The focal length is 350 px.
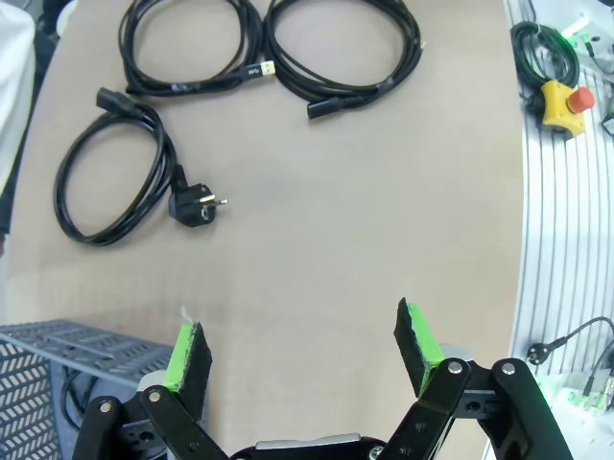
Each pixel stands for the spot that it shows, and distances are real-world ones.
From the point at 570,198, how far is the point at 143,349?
0.647m

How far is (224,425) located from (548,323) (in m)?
0.496

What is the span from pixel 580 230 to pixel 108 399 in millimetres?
654

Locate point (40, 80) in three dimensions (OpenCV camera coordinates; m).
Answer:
(-0.351, -0.202, 0.326)

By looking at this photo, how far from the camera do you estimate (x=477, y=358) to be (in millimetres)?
315

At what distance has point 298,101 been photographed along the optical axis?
0.331m

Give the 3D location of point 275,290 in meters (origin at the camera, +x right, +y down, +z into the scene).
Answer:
(-0.030, 0.051, 0.318)

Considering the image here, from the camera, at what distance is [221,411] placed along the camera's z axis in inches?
12.17

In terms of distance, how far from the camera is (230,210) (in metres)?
0.323

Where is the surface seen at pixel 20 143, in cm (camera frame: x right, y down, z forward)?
(-37.1, -11.9, 32.7)

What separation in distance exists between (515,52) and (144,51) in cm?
56.9

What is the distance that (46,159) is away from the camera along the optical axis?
0.326 m

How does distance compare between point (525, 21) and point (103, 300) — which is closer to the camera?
point (103, 300)

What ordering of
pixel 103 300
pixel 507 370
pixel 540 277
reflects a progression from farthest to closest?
pixel 540 277, pixel 103 300, pixel 507 370

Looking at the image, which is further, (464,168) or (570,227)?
(570,227)

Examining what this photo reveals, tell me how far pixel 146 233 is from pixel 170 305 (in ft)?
0.246

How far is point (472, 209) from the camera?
1.065ft

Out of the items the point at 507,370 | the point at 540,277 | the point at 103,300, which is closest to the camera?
the point at 507,370

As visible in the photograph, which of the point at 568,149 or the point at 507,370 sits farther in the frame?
the point at 568,149

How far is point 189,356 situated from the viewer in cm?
11.3

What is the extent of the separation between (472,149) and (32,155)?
1.682ft

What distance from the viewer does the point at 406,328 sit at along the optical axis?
12.9cm

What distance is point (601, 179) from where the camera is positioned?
0.475 meters
